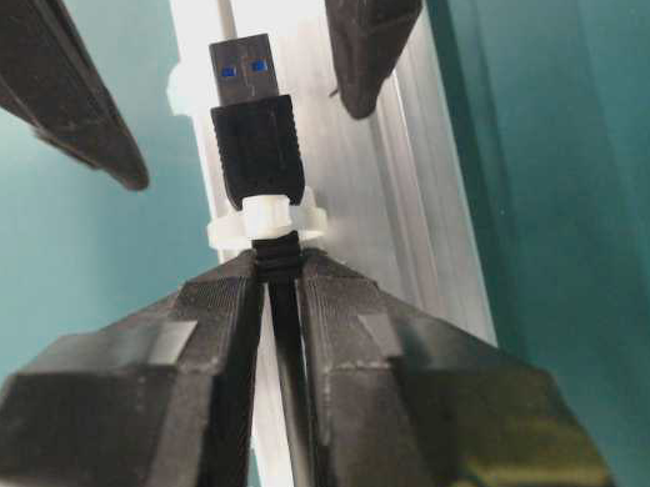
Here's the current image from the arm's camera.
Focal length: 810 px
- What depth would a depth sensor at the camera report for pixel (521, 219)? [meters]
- Close to 0.217 m.
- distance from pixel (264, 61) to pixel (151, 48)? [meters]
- approx 0.083 m
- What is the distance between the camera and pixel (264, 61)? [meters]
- Approximately 0.153 m.
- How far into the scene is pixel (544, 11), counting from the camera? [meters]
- 0.221 m from the camera.
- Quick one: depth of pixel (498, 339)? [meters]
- I'd say 0.215 m.
